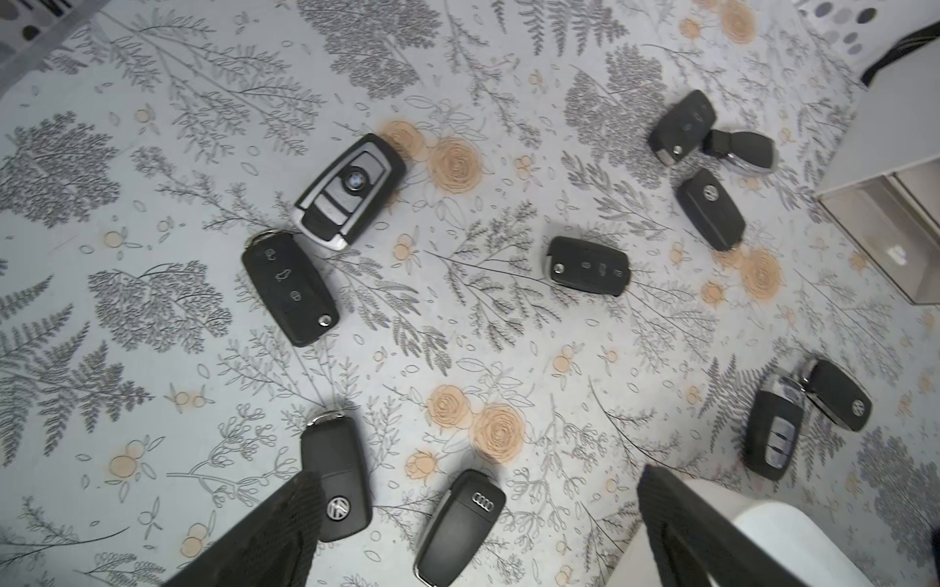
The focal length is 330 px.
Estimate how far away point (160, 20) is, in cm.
20.7
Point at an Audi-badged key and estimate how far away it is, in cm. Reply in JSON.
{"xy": [460, 529], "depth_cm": 20.4}
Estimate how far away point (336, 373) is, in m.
0.215
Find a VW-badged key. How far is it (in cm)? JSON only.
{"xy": [335, 488], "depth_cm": 19.4}
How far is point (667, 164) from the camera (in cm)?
27.1
